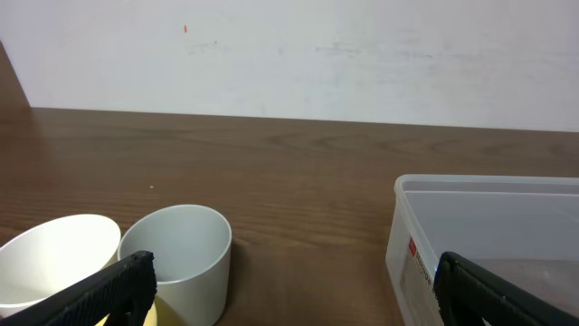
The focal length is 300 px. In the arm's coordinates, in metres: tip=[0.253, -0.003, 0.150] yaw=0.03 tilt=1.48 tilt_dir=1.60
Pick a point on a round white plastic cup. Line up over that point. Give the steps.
Round white plastic cup: pixel (184, 232)
Going straight down, the gripper lands: below the picture
Offset right in the picture ≈ -0.088 m
Offset up in the picture ≈ 0.122 m
Picture right, in the arm's axes = (cos(yaw), sin(yaw)) = (cos(0.03), sin(0.03)) = (1.000, 0.030)
Picture up, in the arm's axes = (-sin(yaw), cos(yaw)) = (-0.030, 1.000)
Move = offset right × picture right + offset up × picture up = -0.088 × (1.000, 0.030) + 0.122 × (-0.030, 1.000) = (-0.092, 0.119) m
Goal = tip + move = (0.253, -0.003) + (-0.092, 0.119) = (0.161, 0.116) m
Distance to move = √((-0.092)² + 0.119²) = 0.150 m
Lined up already (within 0.02 m)? 0.150 ≥ 0.02, so no
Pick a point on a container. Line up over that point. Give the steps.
Container: pixel (501, 220)
Going straight down, the gripper lands: below the picture
Offset right in the picture ≈ 0.215 m
Offset up in the picture ≈ 0.158 m
Picture right, in the arm's axes = (cos(yaw), sin(yaw)) = (cos(0.03), sin(0.03)) = (1.000, 0.030)
Picture up, in the arm's axes = (-sin(yaw), cos(yaw)) = (-0.030, 1.000)
Move = offset right × picture right + offset up × picture up = 0.215 × (1.000, 0.030) + 0.158 × (-0.030, 1.000) = (0.210, 0.164) m
Goal = tip + move = (0.253, -0.003) + (0.210, 0.164) = (0.463, 0.161) m
Distance to move = √(0.210² + 0.164²) = 0.266 m
Lined up already (within 0.02 m)? 0.266 ≥ 0.02, so no
